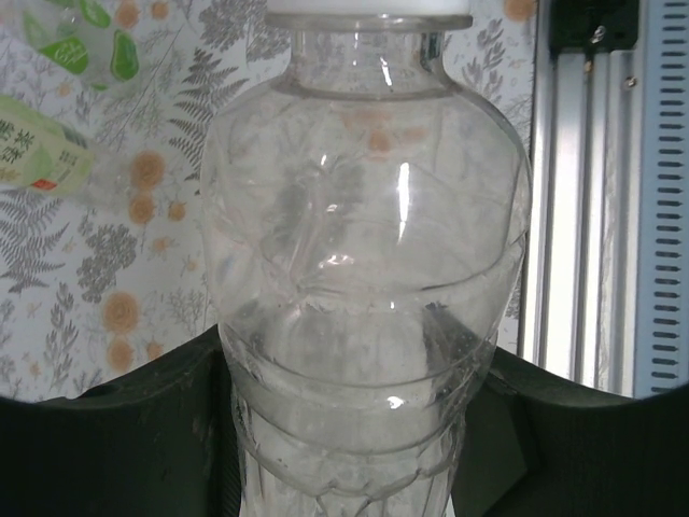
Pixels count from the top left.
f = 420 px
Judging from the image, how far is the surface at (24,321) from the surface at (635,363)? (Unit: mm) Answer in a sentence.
As the crow flies, the surface at (24,321) to the surface at (635,363) is 584 mm.
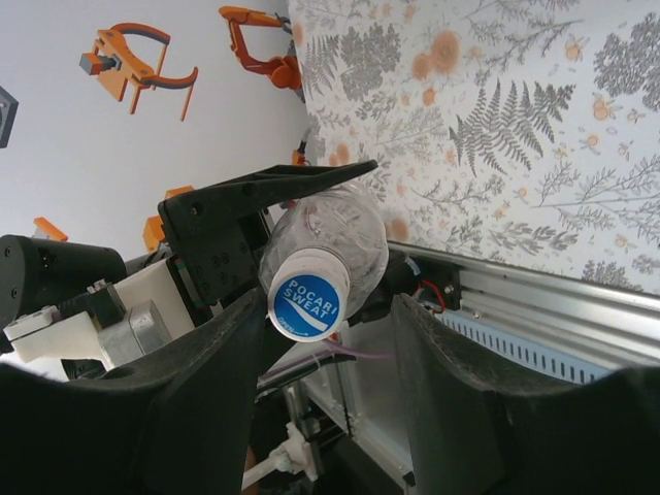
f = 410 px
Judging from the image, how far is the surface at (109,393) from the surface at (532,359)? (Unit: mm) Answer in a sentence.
As the crow flies, the surface at (109,393) to the surface at (532,359) is 540 mm.
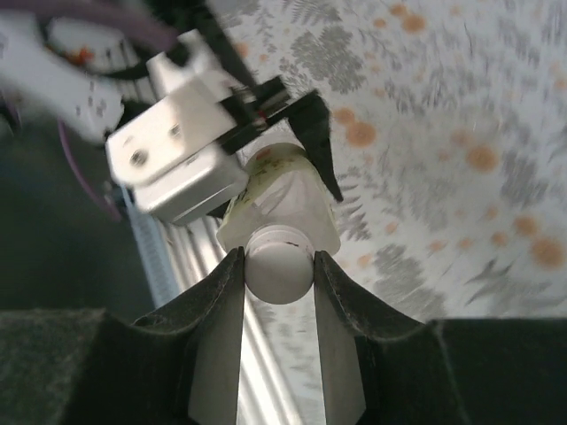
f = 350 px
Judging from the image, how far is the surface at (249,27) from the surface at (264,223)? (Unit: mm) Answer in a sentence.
As the crow flies, the surface at (249,27) to the surface at (264,223) is 592 mm.
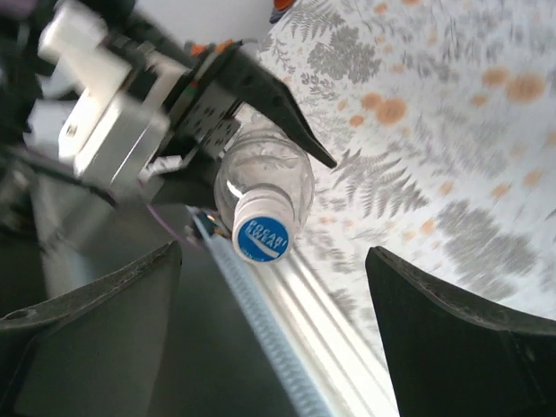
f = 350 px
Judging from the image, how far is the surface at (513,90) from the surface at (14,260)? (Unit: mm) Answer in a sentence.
As the crow flies, the surface at (513,90) to the surface at (14,260) is 1323 mm.
